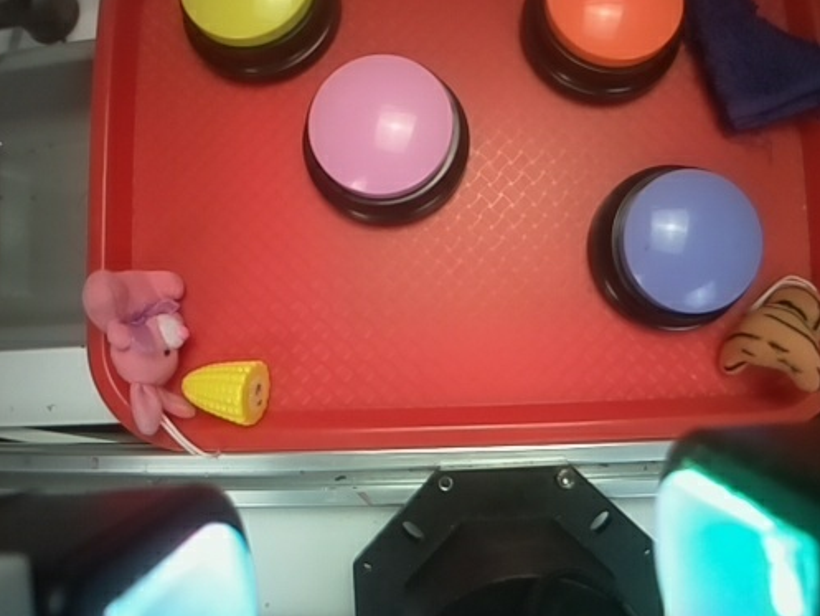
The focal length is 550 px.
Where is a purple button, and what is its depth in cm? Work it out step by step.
Position in the image: (685, 240)
Endpoints: (632, 189), (739, 296)
Span in the image = √((739 − 632)² + (296 − 189)²) = 151 px
True span ≈ 7.5 cm
Distance = focal length × true span / span in the image = 550 × 7.5 / 151 = 27.3 cm
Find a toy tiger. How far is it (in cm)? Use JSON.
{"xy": [779, 336], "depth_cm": 26.6}
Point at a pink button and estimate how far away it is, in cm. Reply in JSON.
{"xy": [383, 129], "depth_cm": 26.4}
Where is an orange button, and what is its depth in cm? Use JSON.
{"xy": [614, 2], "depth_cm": 26.6}
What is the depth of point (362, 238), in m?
0.300
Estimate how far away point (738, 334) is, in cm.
28.4
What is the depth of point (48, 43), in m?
0.301
